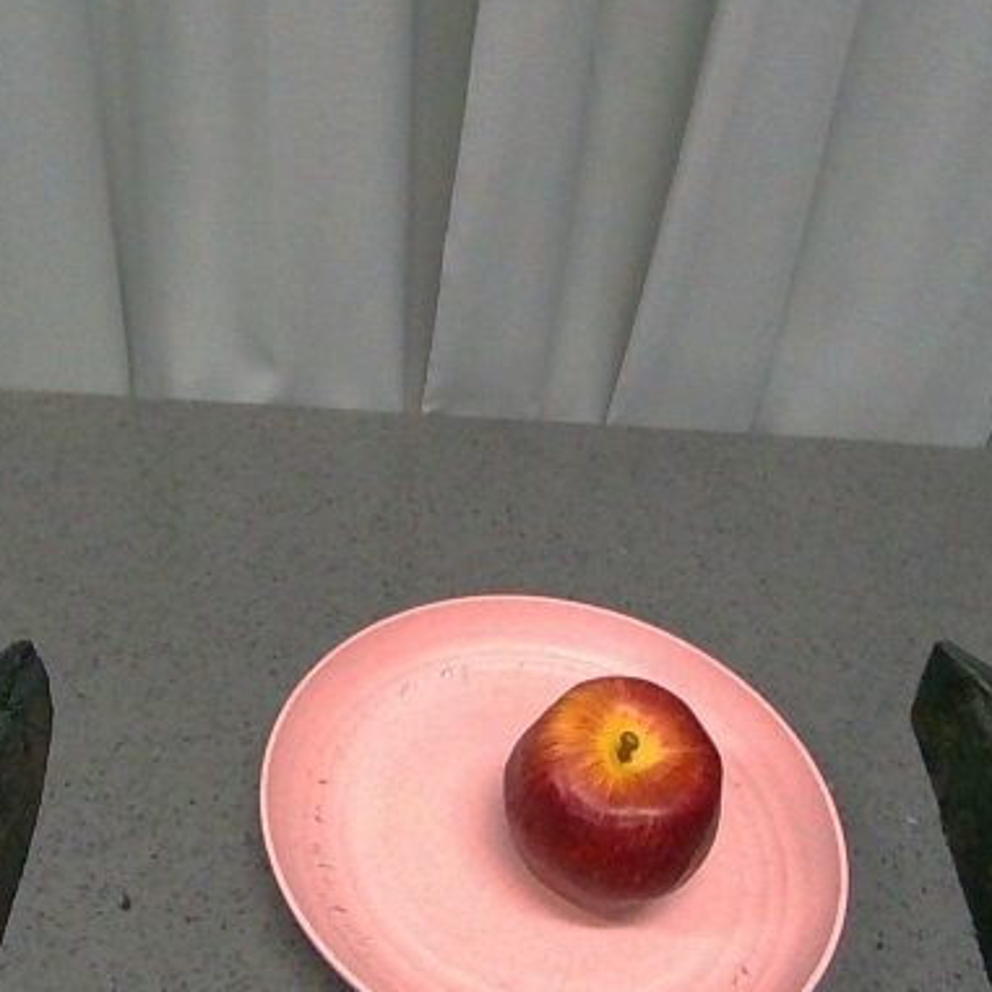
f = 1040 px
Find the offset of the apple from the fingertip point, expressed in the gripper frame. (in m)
0.075 m to the right, 0.200 m down, 0.185 m forward.

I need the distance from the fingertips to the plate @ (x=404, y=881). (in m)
0.324 m.

